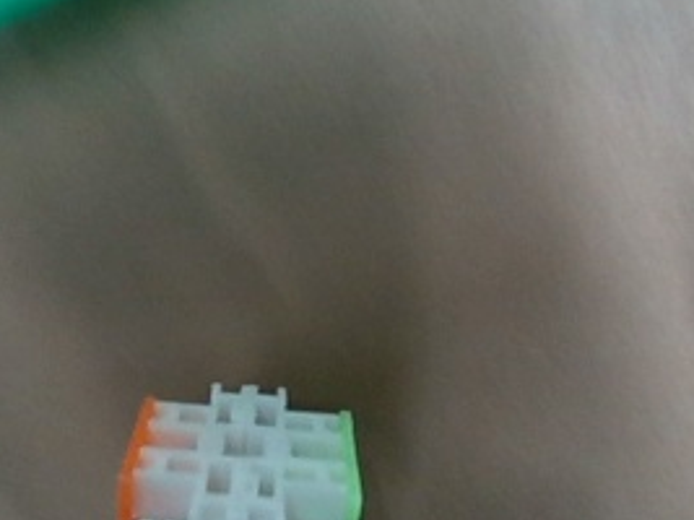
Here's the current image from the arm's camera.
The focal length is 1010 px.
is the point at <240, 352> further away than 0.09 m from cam yes
